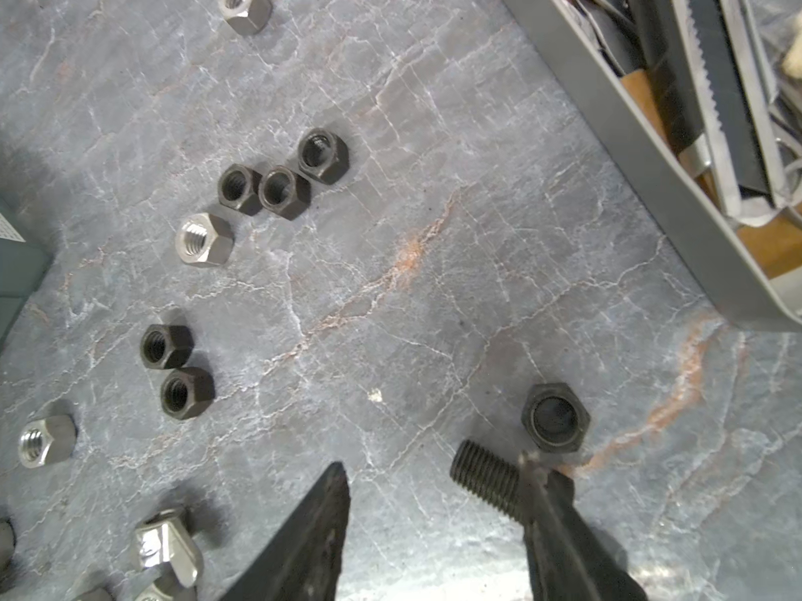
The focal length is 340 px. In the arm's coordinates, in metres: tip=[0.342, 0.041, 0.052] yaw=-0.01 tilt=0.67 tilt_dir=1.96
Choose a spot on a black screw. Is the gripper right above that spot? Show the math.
Black screw: pixel (485, 486)
Where the gripper would land: (457, 443)
Offset right in the picture ≈ 0.011 m
Offset up in the picture ≈ -0.011 m
Picture right, in the arm's axes = (cos(yaw), sin(yaw)) = (cos(-0.01), sin(-0.01)) = (1.000, -0.010)
Picture up, in the arm's axes = (-sin(yaw), cos(yaw)) = (0.010, 1.000)
Move = offset right · picture right + offset up · picture up = 0.011 · (1.000, -0.010) + (-0.011) · (0.010, 1.000) = (0.011, -0.011) m
Goal = tip + move = (0.342, 0.041) + (0.011, -0.011) = (0.353, 0.030) m
Length of the move = √(0.011² + (-0.011)²) = 0.016 m
Lined up (within 0.02 m)? 0.016 < 0.02, so yes
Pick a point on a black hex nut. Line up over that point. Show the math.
Black hex nut: pixel (555, 416)
Where the gripper would land: (457, 443)
Offset right in the picture ≈ 0.036 m
Offset up in the picture ≈ 0.010 m
Picture right, in the arm's axes = (cos(yaw), sin(yaw)) = (cos(-0.01), sin(-0.01)) = (1.000, -0.010)
Picture up, in the arm's axes = (-sin(yaw), cos(yaw)) = (0.010, 1.000)
Move = offset right · picture right + offset up · picture up = 0.036 · (1.000, -0.010) + 0.010 · (0.010, 1.000) = (0.036, 0.010) m
Goal = tip + move = (0.342, 0.041) + (0.036, 0.010) = (0.378, 0.051) m
Length of the move = √(0.036² + 0.010²) = 0.037 m
Lined up before moving (within 0.02 m)? 0.037 ≥ 0.02, so no
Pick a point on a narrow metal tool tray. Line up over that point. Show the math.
Narrow metal tool tray: pixel (668, 208)
Where the gripper would land: (457, 443)
Offset right in the picture ≈ 0.075 m
Offset up in the picture ≈ 0.077 m
Picture right, in the arm's axes = (cos(yaw), sin(yaw)) = (cos(-0.01), sin(-0.01)) = (1.000, -0.010)
Picture up, in the arm's axes = (-sin(yaw), cos(yaw)) = (0.010, 1.000)
Move = offset right · picture right + offset up · picture up = 0.075 · (1.000, -0.010) + 0.077 · (0.010, 1.000) = (0.076, 0.076) m
Goal = tip + move = (0.342, 0.041) + (0.076, 0.076) = (0.418, 0.117) m
Length of the move = √(0.076² + 0.076²) = 0.107 m
Lined up before moving (within 0.02 m)? 0.107 ≥ 0.02, so no
